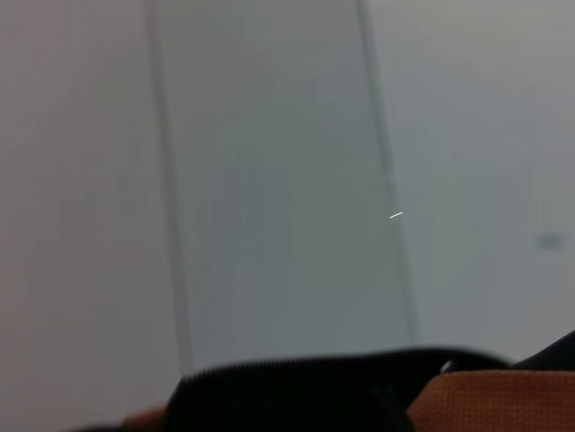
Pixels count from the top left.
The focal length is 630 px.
the spot at pixel x=147, y=261 depth (from camera) (cm) = 59.3
closest to lens, the spot at pixel x=229, y=90 or the spot at pixel x=10, y=189 = spot at pixel x=10, y=189
Distance (the spot at pixel x=147, y=261, the spot at pixel x=10, y=189) (cm) = 13.8
further back: the spot at pixel x=339, y=326 or the spot at pixel x=118, y=369 = spot at pixel x=339, y=326
